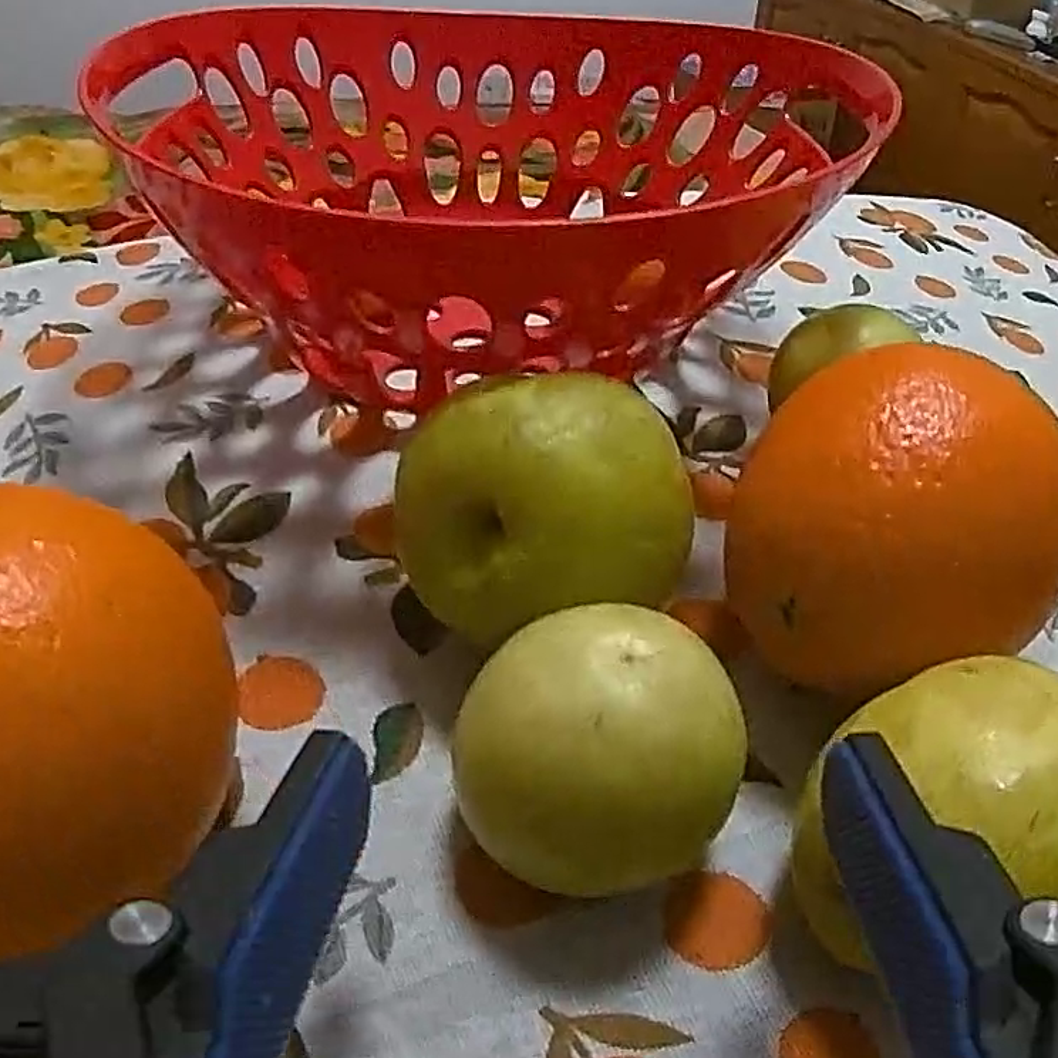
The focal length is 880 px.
- If a robot mixed up left and right and fetched what it thought was the left one of the yellow-green fruit at (1008, 771) and the green apple at (546, 509) in this image, which would it bring, the yellow-green fruit at (1008, 771) or the green apple at (546, 509)?
= the yellow-green fruit
- If a strip of tape covers one side edge of the picture far enough to hide the green apple at (546, 509) but not the yellow-green fruit at (1008, 771), which edge is it on: right or left?
= left
